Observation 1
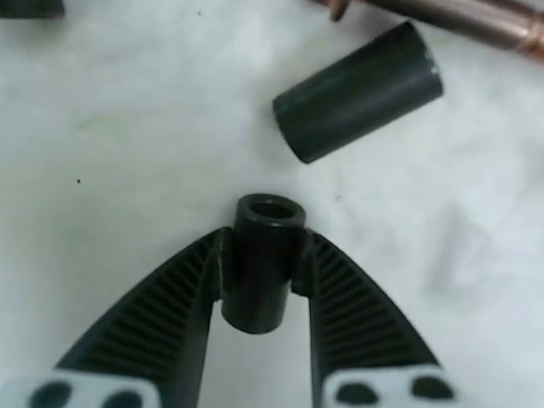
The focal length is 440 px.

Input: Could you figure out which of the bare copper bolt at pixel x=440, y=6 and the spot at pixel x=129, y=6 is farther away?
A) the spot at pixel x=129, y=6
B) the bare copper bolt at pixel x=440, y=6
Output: A
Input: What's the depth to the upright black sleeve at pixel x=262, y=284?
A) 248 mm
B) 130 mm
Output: B
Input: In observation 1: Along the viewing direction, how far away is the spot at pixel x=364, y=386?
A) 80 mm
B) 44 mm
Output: A
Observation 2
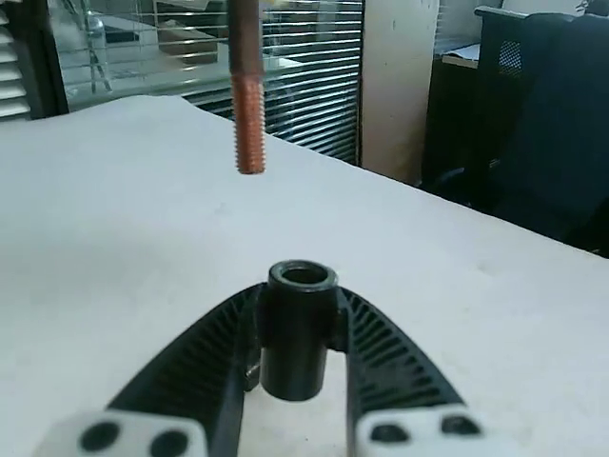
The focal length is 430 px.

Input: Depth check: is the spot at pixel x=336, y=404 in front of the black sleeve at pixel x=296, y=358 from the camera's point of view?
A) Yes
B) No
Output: B
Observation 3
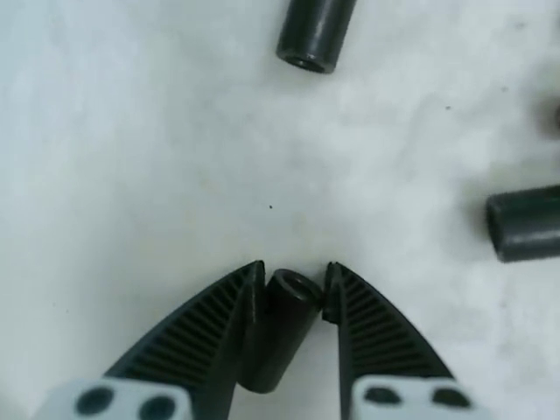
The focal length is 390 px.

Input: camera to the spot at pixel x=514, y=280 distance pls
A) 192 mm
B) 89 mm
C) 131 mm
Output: C
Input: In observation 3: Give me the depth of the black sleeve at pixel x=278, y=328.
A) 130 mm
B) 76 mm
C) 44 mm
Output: A
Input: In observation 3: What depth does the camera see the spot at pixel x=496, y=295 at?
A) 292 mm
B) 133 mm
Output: B
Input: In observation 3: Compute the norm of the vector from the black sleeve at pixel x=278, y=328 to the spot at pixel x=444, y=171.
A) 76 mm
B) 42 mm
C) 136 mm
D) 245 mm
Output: A
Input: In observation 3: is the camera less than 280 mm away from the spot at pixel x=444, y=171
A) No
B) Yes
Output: B
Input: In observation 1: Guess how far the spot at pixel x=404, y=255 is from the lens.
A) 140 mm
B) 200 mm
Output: A
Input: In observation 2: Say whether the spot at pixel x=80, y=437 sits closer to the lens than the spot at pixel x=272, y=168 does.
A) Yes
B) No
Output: A
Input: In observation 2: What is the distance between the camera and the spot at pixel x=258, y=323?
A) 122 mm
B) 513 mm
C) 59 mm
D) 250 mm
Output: A
